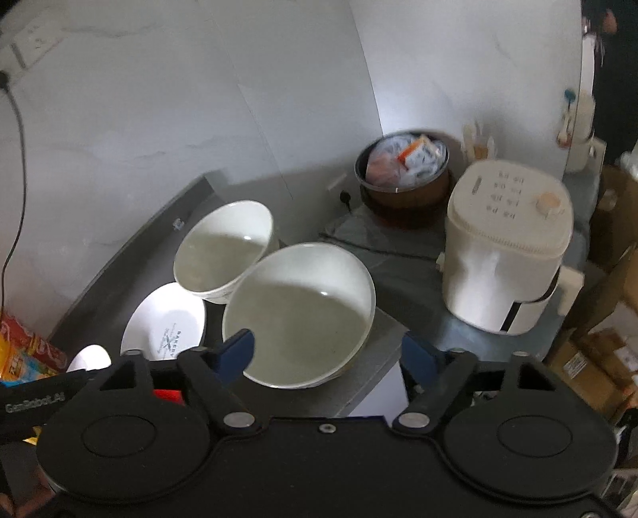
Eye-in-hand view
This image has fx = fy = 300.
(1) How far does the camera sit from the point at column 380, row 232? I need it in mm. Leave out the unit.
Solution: 702
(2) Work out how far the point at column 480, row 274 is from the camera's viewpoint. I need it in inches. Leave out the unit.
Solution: 15.5
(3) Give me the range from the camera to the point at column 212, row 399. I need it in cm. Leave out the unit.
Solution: 6.4
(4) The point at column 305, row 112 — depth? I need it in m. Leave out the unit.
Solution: 0.664
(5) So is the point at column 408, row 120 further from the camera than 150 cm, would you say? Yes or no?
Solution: No.
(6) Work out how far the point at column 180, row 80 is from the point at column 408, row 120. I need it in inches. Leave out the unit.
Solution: 24.0
